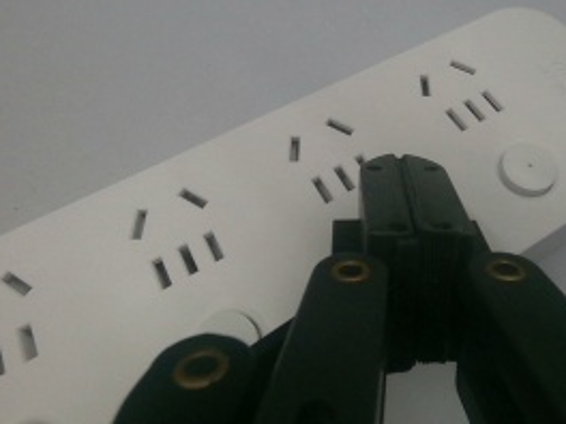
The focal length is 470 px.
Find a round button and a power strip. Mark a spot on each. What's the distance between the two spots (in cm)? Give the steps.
Round button: pixel (528, 172), depth ≈ 11.8 cm
Power strip: pixel (39, 320), depth ≈ 10.0 cm
Difference across the image ≈ 11.7 cm
Depth difference = 11.8 - 10.0 = 1.8 cm
Straight-line distance = sqrt(difference across the image^2 + depth difference^2) = sqrt(11.7^2 + 1.8^2) = 11.8 cm
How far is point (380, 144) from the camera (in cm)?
12.3
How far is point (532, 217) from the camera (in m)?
0.114
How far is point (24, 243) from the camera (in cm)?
10.9
